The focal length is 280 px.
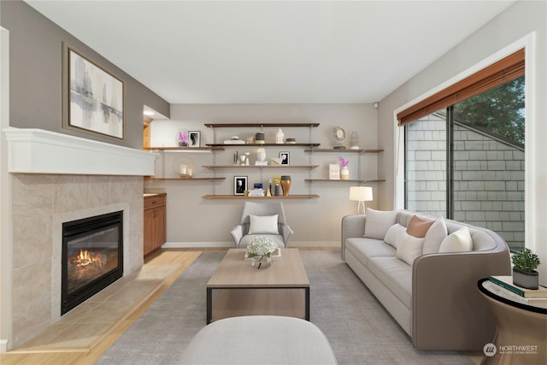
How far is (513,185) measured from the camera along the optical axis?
2432 mm

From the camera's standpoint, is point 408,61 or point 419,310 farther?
point 408,61

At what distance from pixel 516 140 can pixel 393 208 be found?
2.12m

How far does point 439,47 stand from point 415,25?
621mm

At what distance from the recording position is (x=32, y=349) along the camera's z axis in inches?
79.7

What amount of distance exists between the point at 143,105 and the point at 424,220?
391cm

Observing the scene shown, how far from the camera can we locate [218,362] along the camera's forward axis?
1189mm

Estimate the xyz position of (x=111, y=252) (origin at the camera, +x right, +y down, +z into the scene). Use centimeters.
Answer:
(-192, 83, 335)

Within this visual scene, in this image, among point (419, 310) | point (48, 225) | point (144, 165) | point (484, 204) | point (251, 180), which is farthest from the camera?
point (251, 180)

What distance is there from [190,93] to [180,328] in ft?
11.1

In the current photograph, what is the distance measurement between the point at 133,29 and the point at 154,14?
37 cm

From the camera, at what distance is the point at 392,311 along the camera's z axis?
2352 mm

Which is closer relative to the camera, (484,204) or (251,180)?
(484,204)

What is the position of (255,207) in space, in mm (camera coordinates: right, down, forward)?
(-283, 400, 4559)

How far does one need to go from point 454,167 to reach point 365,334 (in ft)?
6.91

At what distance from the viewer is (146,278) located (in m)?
3.48

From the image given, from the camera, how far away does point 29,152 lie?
1.98m

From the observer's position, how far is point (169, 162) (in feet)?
16.5

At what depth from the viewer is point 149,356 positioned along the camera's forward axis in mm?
1948

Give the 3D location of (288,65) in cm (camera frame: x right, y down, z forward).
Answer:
(18, -137, 331)

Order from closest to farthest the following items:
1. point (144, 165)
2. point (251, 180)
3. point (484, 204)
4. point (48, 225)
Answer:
point (48, 225) < point (484, 204) < point (144, 165) < point (251, 180)

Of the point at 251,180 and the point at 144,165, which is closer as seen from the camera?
the point at 144,165

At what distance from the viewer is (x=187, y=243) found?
502 cm
